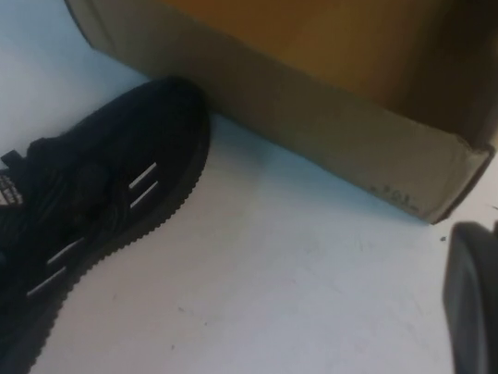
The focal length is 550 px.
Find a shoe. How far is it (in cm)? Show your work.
Position in the image: (97, 190)
Endpoints: (7, 153), (113, 251)
Span in pixels = sqrt((113 - 7)^2 + (251 - 153)^2) = 144 px
True span: about 9.8 cm
Distance = focal length * true span / span in pixels = 550 * 9.8 / 144 = 37.4 cm
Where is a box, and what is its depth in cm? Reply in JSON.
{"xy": [290, 115], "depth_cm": 36.7}
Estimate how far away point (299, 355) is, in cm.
36.4
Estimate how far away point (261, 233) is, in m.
0.40
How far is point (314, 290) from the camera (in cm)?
38.2
